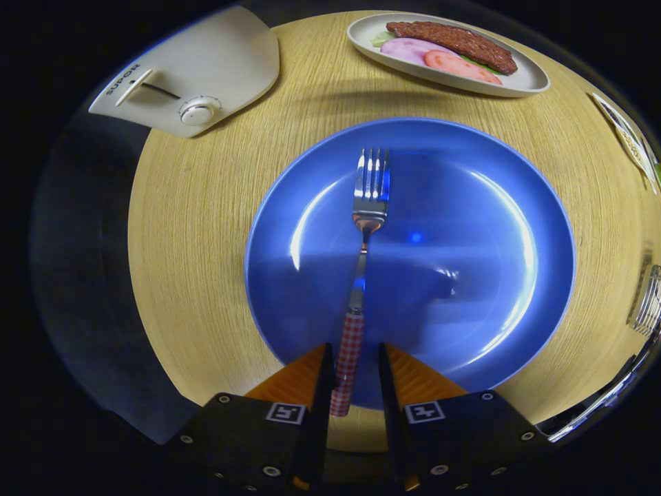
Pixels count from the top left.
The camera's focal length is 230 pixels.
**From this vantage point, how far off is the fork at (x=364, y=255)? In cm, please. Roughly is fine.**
roughly 13 cm

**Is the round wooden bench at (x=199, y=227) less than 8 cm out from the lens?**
no

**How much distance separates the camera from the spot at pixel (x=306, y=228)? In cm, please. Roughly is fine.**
roughly 15 cm

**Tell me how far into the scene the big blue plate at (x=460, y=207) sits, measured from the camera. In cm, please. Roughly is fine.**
roughly 12 cm

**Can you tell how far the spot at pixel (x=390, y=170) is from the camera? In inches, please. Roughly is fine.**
roughly 5 in

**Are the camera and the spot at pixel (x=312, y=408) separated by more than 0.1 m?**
no

